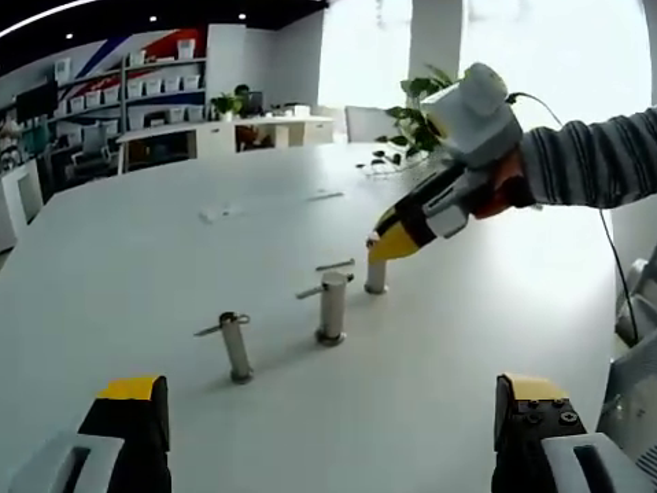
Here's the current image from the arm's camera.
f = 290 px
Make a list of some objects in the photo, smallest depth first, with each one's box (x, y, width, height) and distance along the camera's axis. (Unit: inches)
green potted plant: [370, 66, 88, 100], 30.3 in
white desk: [117, 115, 216, 59], 99.7 in
green potted plant: [211, 93, 30, 29], 112.3 in
white storage bin: [101, 85, 18, 19], 129.4 in
white storage bin: [126, 81, 18, 18], 136.4 in
white storage bin: [145, 78, 17, 18], 142.7 in
white storage bin: [177, 38, 19, 21], 145.4 in
white storage bin: [163, 76, 18, 17], 149.0 in
white storage bin: [184, 74, 18, 17], 157.4 in
white storage bin: [187, 106, 17, 16], 167.5 in

